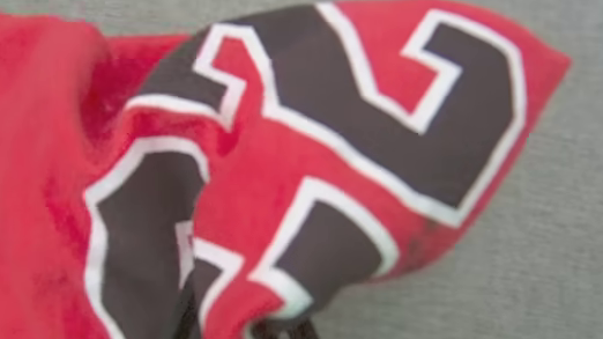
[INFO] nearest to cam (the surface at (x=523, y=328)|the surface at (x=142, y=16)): the surface at (x=523, y=328)
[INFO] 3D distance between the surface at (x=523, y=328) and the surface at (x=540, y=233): 4 centimeters
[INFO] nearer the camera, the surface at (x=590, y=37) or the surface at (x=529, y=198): the surface at (x=529, y=198)
